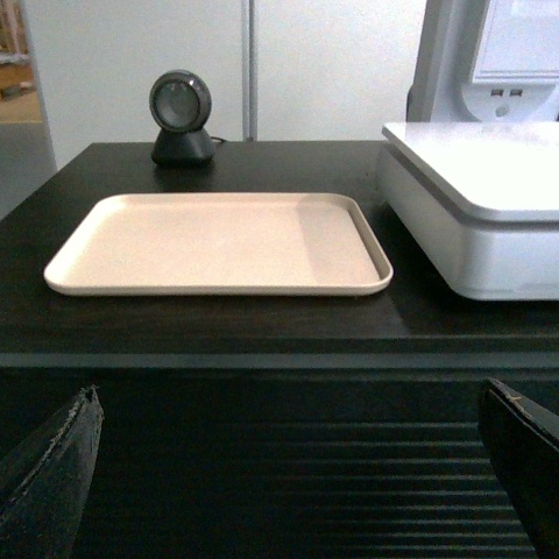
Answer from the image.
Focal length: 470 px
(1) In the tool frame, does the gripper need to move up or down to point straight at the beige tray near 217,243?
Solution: It's down in the gripper's frame.
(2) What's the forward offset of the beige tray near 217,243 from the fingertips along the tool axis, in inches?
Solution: 14.2 inches in the pointing direction.
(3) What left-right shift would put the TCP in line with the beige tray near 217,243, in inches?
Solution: 1.4 inches to the left, more or less.
